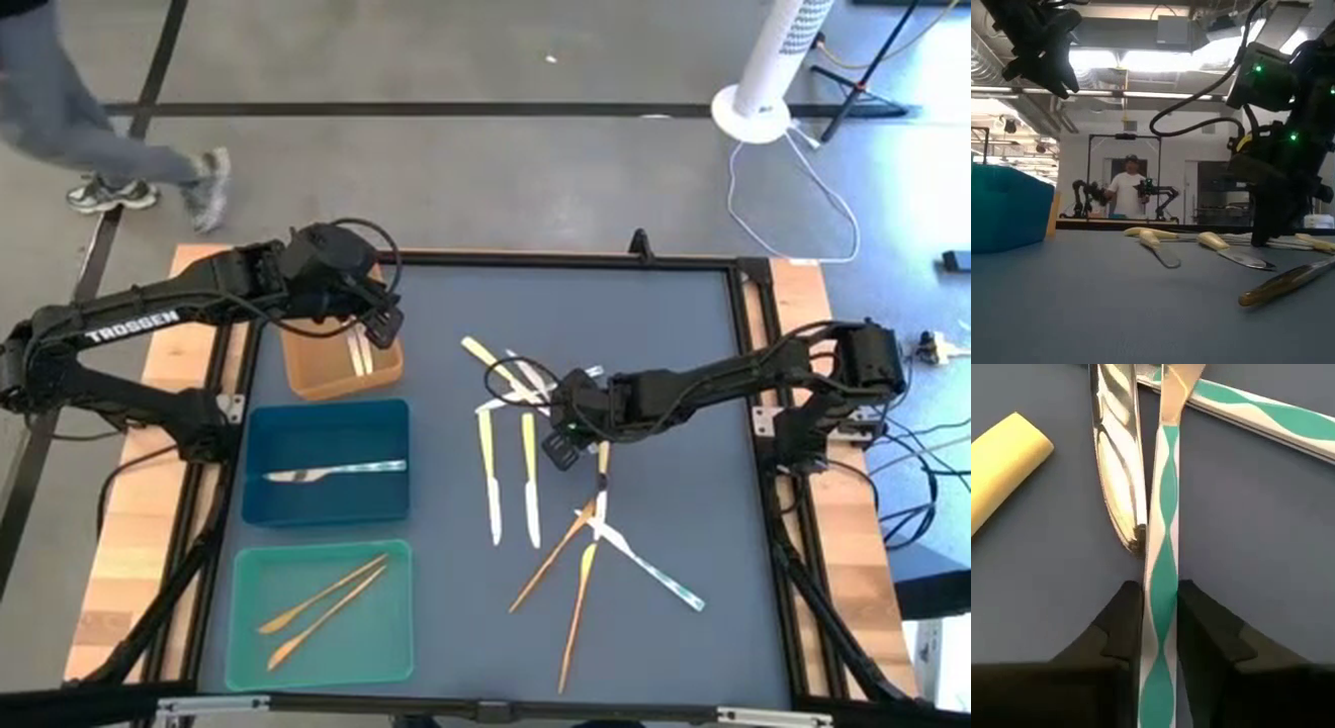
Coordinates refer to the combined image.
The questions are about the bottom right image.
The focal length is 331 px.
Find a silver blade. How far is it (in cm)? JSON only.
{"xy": [1117, 465], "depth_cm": 9.5}
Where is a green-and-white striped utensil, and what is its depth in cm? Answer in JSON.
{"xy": [1161, 516], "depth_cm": 9.6}
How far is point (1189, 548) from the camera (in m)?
0.103
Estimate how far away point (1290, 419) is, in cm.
9.5
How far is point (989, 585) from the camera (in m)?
0.107
